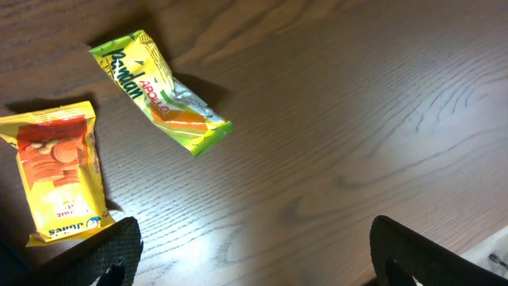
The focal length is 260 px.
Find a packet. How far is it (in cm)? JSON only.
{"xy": [128, 56], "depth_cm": 19.4}
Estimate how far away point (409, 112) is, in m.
0.326
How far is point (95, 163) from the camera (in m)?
0.226
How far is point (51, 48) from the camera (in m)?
0.203
